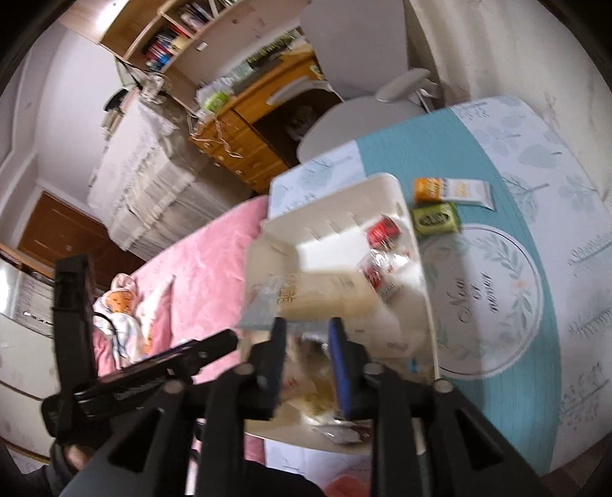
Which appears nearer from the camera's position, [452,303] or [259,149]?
[452,303]

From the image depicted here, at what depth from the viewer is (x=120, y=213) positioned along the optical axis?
1554 millimetres

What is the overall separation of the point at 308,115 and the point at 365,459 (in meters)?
1.74

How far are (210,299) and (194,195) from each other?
978 mm

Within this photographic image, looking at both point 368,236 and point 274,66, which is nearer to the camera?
point 368,236

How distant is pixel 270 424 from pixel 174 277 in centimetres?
87.9

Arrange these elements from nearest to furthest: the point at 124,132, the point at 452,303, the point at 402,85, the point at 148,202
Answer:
the point at 452,303, the point at 402,85, the point at 124,132, the point at 148,202

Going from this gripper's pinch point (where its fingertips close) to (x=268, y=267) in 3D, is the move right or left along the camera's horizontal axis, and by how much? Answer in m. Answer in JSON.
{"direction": "left", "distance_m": 0.067}

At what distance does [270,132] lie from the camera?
4.160 ft

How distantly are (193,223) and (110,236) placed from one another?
121.7 cm

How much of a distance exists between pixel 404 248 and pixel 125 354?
3.975 feet

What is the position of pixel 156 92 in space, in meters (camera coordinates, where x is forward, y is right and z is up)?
(0.891, -0.892, 1.008)

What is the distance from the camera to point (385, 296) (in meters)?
0.30

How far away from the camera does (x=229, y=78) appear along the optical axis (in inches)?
44.25

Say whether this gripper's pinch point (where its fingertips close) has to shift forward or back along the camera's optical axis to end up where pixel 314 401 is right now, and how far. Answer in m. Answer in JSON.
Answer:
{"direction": "forward", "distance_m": 0.110}

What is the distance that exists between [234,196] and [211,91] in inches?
29.60

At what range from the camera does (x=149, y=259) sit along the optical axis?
6.894 ft

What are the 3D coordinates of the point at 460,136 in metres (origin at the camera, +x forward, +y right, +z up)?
(0.315, 0.277, 0.229)

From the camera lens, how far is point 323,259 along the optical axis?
382 mm

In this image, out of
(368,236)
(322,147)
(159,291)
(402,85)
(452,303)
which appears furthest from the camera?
(159,291)

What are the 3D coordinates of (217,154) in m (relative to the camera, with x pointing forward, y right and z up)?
(1.234, -0.545, 0.651)

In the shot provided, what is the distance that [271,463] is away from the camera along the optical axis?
0.928 ft

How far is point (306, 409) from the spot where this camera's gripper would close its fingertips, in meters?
0.18

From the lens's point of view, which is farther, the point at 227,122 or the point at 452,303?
the point at 227,122

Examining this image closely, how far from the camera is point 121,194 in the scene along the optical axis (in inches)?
55.53

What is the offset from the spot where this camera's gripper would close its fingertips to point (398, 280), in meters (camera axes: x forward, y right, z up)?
(0.170, 0.120, 0.013)

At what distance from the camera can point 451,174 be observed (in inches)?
12.01
